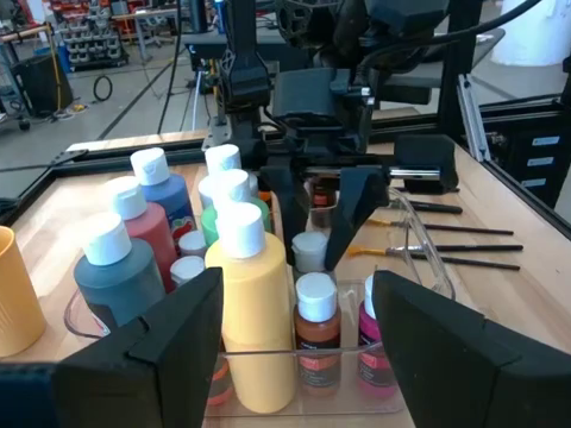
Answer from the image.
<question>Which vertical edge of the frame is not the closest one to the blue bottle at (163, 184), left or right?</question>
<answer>Right.</answer>
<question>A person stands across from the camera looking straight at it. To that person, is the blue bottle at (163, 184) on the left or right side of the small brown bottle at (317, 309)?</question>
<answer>Right.</answer>
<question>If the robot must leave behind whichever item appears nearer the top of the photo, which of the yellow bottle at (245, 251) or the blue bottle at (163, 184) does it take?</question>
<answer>The yellow bottle.</answer>
